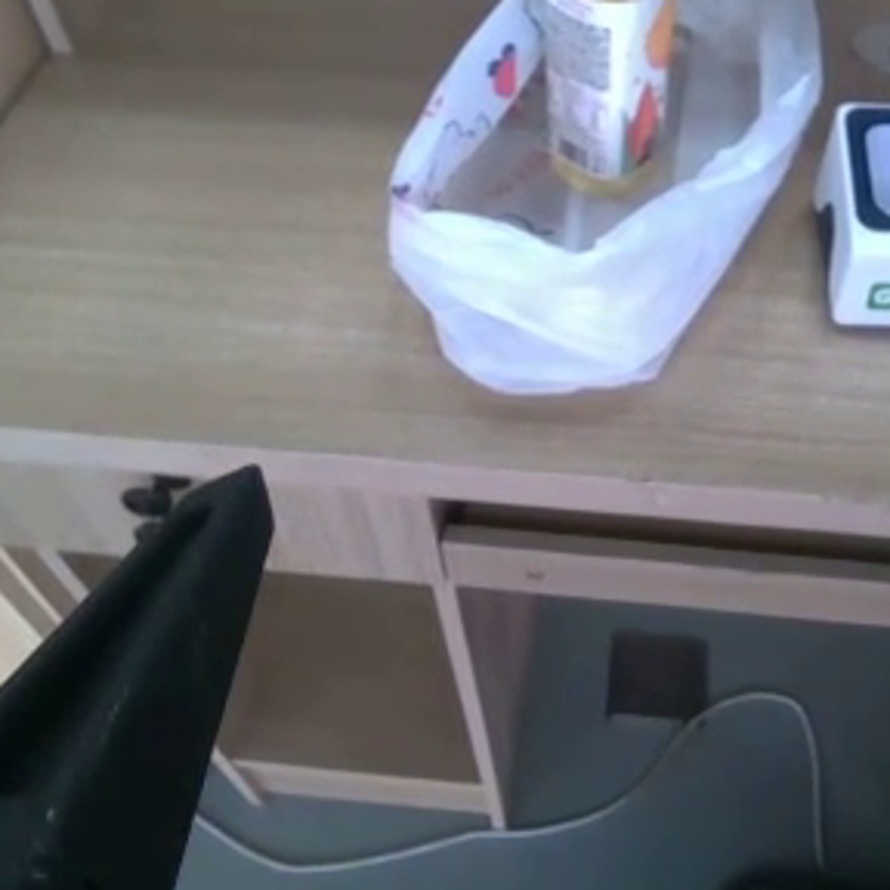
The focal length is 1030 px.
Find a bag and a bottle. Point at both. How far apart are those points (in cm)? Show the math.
Bag: at (560, 282), depth ~ 47.7 cm
Bottle: at (616, 88), depth ~ 56.9 cm
Gap across the image ~ 13.6 cm
Depth gap = 56.9 - 47.7 = 9.2 cm
Total distance = sqrt(gap across the image**2 + depth gap**2) = sqrt(13.6**2 + 9.2**2) = 16.4 cm
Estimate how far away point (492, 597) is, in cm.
87.5
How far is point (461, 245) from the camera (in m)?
0.476
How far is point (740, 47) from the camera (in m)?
0.670
